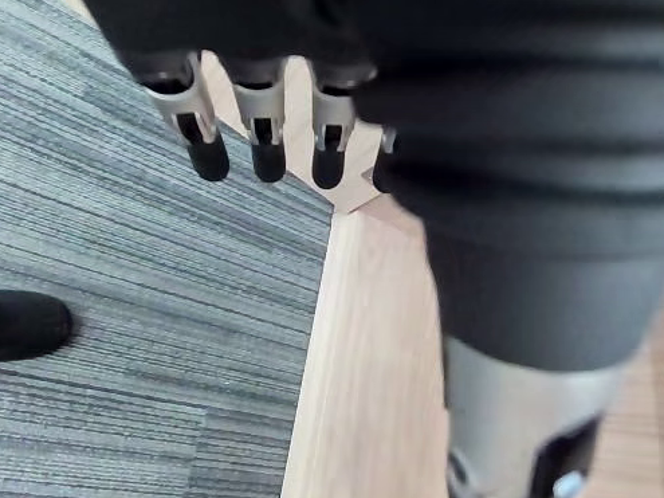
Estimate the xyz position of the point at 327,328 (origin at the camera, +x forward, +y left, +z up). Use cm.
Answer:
(54.9, 0.6, -10.6)

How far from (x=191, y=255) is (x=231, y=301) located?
0.253 ft

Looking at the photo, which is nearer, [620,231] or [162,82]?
[620,231]

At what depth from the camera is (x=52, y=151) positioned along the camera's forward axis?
452 mm

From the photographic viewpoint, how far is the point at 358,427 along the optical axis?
50.8 centimetres

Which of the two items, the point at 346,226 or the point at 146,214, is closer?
the point at 146,214

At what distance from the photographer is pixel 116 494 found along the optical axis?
0.409 m

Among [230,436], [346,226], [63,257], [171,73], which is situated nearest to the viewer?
[171,73]

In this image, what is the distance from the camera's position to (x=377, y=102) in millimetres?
55

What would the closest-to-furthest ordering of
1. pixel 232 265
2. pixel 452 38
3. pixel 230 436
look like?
pixel 452 38, pixel 230 436, pixel 232 265

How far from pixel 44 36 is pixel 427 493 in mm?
736

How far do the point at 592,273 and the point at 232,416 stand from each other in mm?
510

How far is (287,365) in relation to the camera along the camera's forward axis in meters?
0.546

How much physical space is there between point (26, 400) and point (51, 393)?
0.021m

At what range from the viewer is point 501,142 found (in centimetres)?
4.5

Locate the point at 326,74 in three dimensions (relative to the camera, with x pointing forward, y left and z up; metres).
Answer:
(0.102, 0.001, 0.044)

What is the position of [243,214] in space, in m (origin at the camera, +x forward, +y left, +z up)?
(0.562, 0.124, 0.050)

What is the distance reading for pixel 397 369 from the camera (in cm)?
55.7

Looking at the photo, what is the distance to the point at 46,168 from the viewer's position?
1.456ft

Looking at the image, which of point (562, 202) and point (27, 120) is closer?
point (562, 202)

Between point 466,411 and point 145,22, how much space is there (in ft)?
0.266

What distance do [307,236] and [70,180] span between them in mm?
307

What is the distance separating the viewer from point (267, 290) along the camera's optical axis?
555mm
